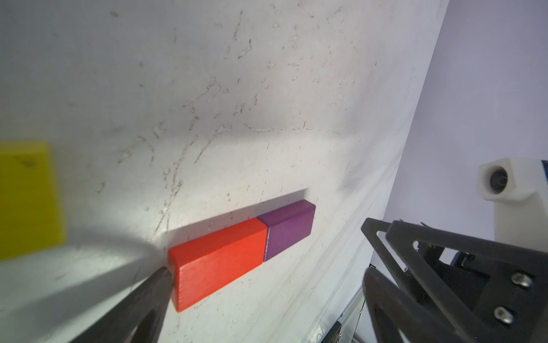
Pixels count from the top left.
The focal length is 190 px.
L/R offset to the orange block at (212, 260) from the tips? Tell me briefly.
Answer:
Approximately 3.2 cm left.
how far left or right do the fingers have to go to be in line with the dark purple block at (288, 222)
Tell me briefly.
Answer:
Best guess: 1.4 cm right.
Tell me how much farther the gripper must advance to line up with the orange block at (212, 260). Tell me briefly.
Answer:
Approx. 1.2 cm.
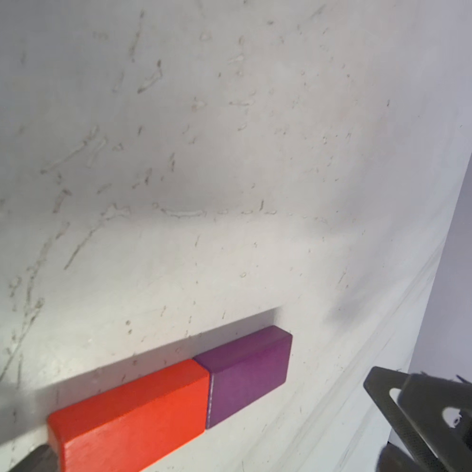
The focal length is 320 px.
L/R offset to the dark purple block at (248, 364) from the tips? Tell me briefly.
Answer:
Approximately 1.3 cm right.
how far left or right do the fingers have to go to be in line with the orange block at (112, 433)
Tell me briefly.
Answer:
Best guess: 3.6 cm left.
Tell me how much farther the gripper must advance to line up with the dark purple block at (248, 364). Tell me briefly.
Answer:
Approx. 5.7 cm.
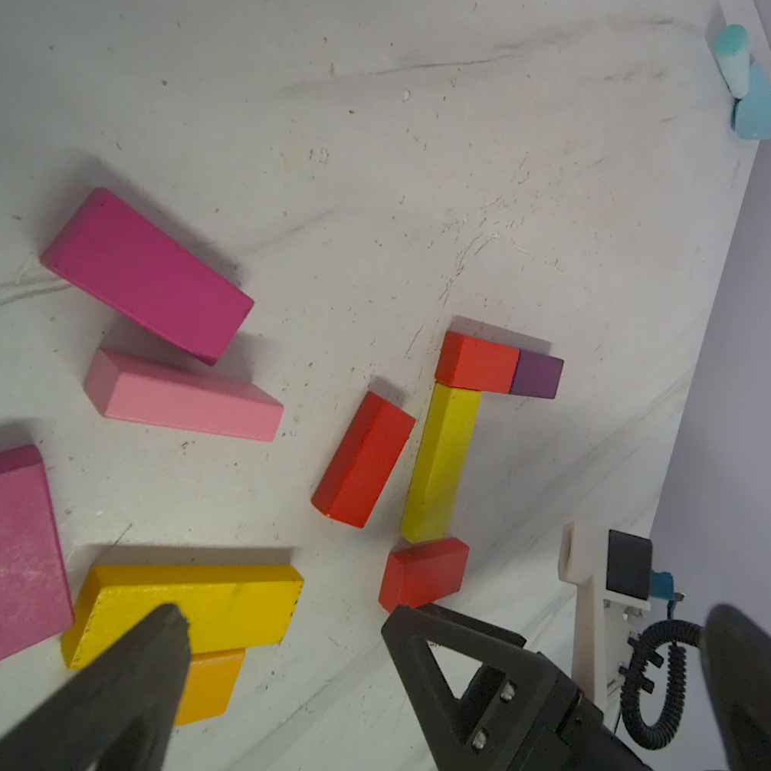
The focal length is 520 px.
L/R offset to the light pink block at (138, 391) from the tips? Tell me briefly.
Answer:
Approximately 10.0 cm left.
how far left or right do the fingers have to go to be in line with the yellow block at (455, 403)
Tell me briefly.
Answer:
Best guess: 0.3 cm right.
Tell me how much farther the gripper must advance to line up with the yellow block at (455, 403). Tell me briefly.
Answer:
Approx. 19.4 cm.
